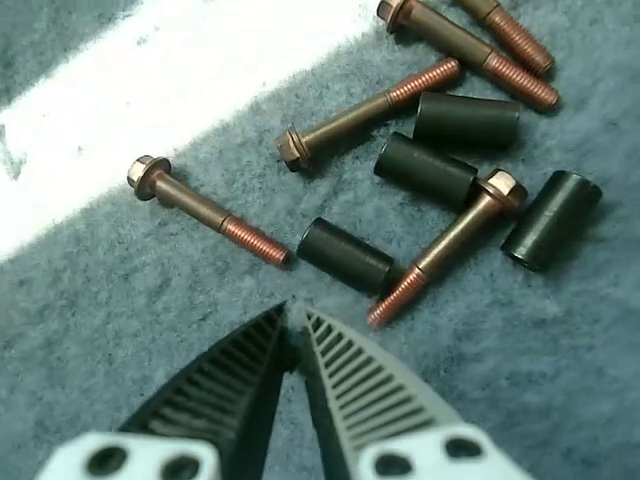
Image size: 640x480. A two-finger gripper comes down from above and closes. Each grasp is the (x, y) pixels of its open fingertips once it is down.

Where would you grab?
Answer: [[361, 147], [552, 287]]

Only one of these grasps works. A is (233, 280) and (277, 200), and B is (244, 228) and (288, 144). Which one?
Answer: A

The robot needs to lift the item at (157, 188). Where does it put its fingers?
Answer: [[197, 250], [231, 178]]

